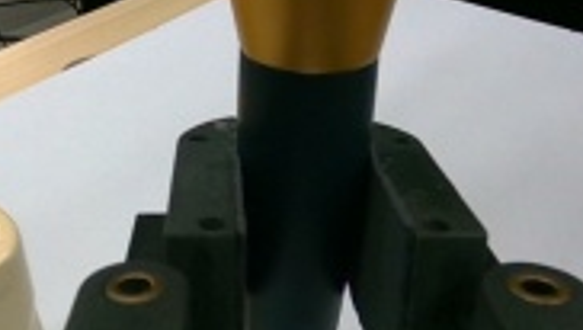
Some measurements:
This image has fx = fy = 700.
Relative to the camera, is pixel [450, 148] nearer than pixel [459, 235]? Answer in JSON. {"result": false}
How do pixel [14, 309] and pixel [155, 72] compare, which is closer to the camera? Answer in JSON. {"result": "pixel [14, 309]"}
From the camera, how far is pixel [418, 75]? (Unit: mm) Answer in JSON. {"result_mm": 484}
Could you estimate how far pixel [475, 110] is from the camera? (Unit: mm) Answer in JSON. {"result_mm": 449}
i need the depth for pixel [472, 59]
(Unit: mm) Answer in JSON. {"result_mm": 505}
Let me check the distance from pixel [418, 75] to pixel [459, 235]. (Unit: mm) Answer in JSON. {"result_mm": 419}
